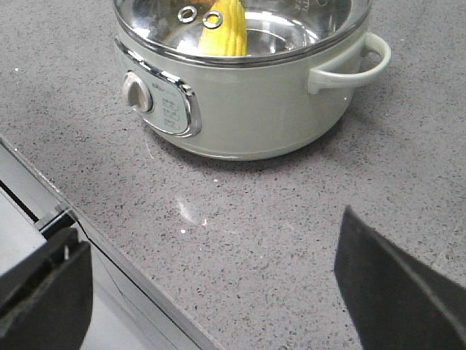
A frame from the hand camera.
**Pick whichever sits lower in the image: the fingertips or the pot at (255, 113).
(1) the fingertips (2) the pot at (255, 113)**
1

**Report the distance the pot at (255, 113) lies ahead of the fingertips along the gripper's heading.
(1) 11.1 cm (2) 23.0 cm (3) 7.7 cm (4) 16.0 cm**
2

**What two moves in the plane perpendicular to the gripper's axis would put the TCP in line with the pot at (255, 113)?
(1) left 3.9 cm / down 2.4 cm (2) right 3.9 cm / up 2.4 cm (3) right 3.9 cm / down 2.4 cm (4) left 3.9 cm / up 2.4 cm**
3

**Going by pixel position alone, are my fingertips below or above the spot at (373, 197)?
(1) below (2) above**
1

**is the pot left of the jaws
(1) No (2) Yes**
1

